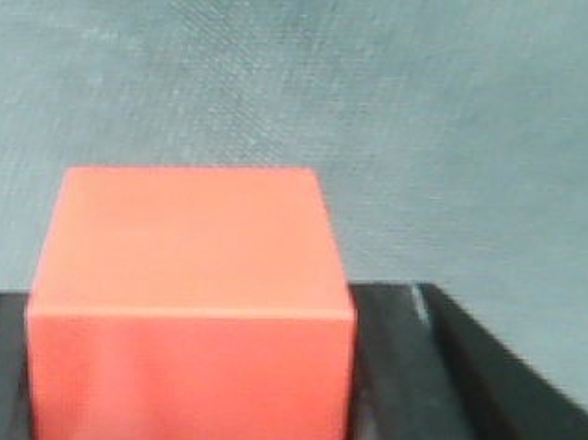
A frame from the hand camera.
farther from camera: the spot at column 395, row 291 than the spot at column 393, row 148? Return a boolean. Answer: False
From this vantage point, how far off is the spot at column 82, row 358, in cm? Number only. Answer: 9.8
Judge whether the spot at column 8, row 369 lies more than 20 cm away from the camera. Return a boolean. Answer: False
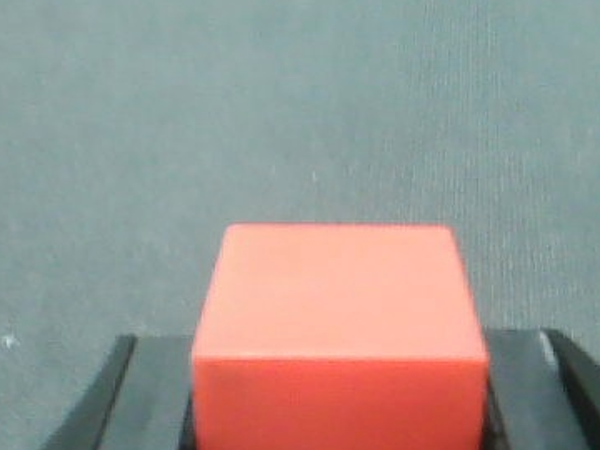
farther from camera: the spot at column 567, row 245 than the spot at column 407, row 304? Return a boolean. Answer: True
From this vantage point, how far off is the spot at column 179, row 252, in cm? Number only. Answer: 34.3
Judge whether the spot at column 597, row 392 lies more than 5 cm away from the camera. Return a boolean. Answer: True
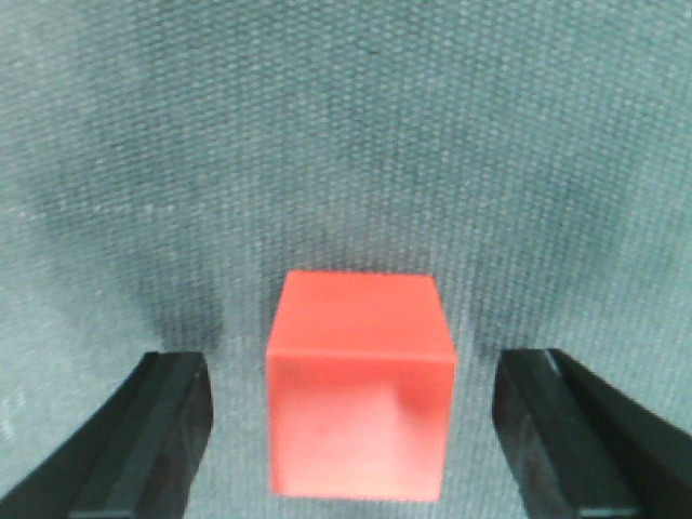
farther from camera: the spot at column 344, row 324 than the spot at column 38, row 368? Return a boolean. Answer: False
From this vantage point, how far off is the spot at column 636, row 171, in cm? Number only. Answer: 10.6
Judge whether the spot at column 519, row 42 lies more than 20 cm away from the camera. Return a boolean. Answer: False
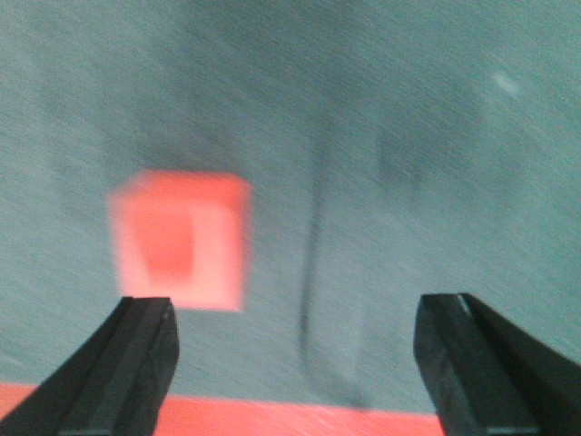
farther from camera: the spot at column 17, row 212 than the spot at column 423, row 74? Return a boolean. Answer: True
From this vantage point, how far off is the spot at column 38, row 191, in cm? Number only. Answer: 16.7
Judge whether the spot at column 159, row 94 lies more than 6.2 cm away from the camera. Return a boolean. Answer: True
